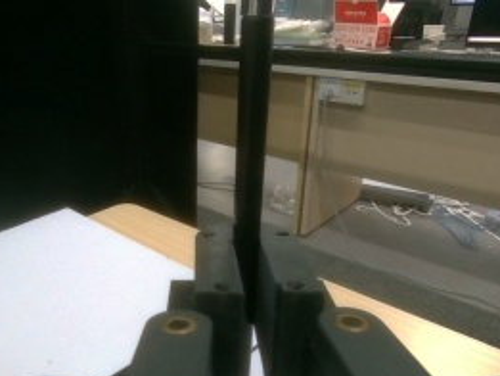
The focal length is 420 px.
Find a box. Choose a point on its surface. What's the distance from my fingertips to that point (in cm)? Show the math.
Where the fingertips would meet: at (237, 254), depth ≈ 11.2 cm
Box: at (361, 23), depth ≈ 154.6 cm
Forward = object depth − fingertip depth = 154.6 − 11.2 = 143.4 cm
Right of the fingertips ≈ 57.5 cm
Down from the fingertips ≈ -77.5 cm
Distance = √(forward² + right² + down²) = √(143.4² + 57.5² + (-77.5)²) = 172.8 cm
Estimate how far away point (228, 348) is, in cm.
8.1
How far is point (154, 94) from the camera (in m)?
1.156
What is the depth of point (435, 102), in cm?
126.8
